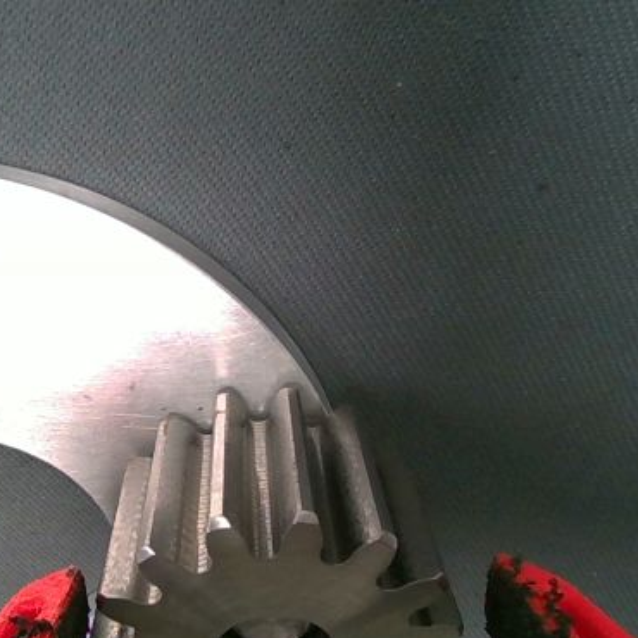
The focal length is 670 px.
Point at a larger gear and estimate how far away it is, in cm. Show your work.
Position in the image: (276, 604)
Edges: (113, 538), (457, 615)
Span in the image = √((457 - 113)² + (615 - 538)²) = 353 px
True span ≈ 4.6 cm
Depth = focal length × true span / span in the image = 670 × 4.6 / 353 = 8.7 cm
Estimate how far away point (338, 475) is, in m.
0.088
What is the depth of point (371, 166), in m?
0.096
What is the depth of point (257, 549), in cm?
7.8
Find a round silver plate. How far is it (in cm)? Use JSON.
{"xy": [4, 306], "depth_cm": 9.9}
